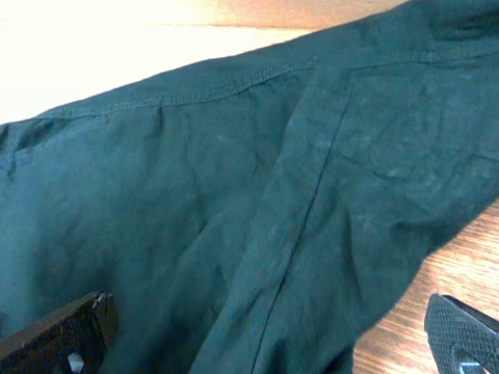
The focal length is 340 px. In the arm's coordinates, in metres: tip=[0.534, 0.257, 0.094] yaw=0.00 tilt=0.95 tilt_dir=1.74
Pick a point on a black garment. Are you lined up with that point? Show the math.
Black garment: pixel (240, 192)
Where the gripper would land if it went straight down: (304, 333)
Error right in the picture ≈ -0.044 m
Error up in the picture ≈ 0.092 m
Picture right, in the arm's axes = (cos(yaw), sin(yaw)) = (cos(0.00), sin(0.00)) = (1.000, 0.000)
Picture up, in the arm's axes = (-sin(yaw), cos(yaw)) = (0.000, 1.000)
Move = error right * picture right + error up * picture up = -0.044 * (1.000, 0.000) + 0.092 * (0.000, 1.000) = (-0.044, 0.092) m
New position = tip + move = (0.534, 0.257) + (-0.044, 0.092) = (0.490, 0.349) m
Distance to move = sqrt((-0.044)^2 + 0.092^2) = 0.102 m
Lined up (within 0.02 m)? 0.102 >= 0.02, so no
